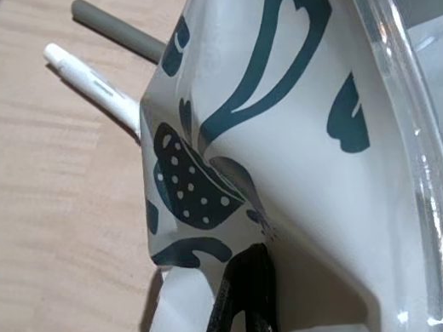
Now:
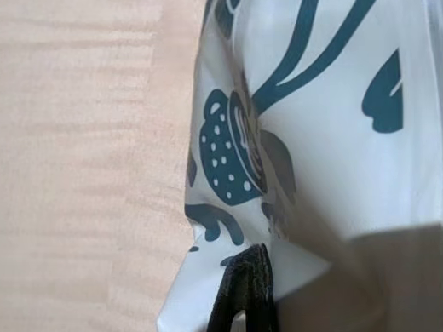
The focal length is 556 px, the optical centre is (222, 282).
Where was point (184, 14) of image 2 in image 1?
[130, 114]
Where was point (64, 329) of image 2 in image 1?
out of view
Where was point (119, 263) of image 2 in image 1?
[40, 310]
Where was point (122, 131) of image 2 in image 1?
[61, 197]
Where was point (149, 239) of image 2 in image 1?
[72, 292]
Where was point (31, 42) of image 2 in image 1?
out of view
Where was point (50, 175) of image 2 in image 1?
out of view
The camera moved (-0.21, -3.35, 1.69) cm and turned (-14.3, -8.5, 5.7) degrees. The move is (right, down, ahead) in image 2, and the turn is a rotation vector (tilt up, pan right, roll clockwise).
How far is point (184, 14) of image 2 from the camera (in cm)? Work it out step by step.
In image 1: (130, 114)
Lens distortion: small
With the camera's turn undone = (130, 114) rotated by (14.3, 8.5, -5.7) degrees = (183, -42)
Disparity in y = -42 - 14 = -56 px
Pixels from centre = -42 - 282 = -324 px
Depth = (focal length * move down - pixels from centre * move ahead) / disparity = (556 * (-3.35) - (-324) * 1.69) / (-56) = (-1862.6 - (-547.56)) / (-56) = -1315.04 / (-56) = 23.5 cm
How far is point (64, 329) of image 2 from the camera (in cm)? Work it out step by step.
In image 1: out of view, so can't triangulate
Estimated depth ~ 21.6 cm
